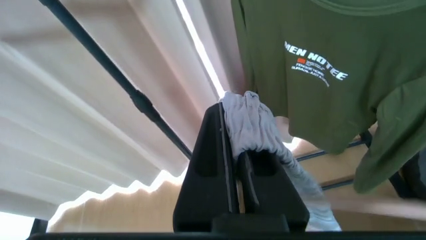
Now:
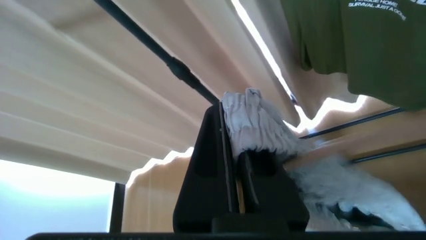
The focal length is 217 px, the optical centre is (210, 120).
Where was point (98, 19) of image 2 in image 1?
[58, 40]
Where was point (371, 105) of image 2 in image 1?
[302, 147]
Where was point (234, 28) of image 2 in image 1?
[196, 69]
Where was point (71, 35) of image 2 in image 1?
[20, 50]
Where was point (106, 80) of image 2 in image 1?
[52, 102]
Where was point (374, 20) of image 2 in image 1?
[309, 82]
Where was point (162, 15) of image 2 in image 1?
[128, 47]
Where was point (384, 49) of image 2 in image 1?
[315, 104]
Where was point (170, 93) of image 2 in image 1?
[123, 122]
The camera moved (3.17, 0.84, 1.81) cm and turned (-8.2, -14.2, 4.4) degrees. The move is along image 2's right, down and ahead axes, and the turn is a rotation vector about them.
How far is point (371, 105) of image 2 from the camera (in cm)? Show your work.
Match in image 1: (302, 147)
Lens distortion: small
With the camera's turn undone = (302, 147) rotated by (8.2, 14.2, -4.4) degrees = (375, 107)
Parallax in x = 375 − 371 = 4 px, too small to triangulate
Depth ≈ 92.4 cm
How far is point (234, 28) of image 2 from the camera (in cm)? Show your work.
Match in image 1: (196, 69)
Lens distortion: small
With the camera's turn undone = (196, 69) rotated by (8.2, 14.2, -4.4) degrees = (245, 33)
Parallax in x = 245 − 234 = 11 px
Pixels from centre = 245 − 210 = 35 px
Depth = (focal length × move right − pixels from centre × move ahead) ÷ parallax = (217 × 3.17 − 35 × 1.81) ÷ 11 = (687.89 − 63.35) ÷ 11 = 624.54 ÷ 11 = 56.8 cm
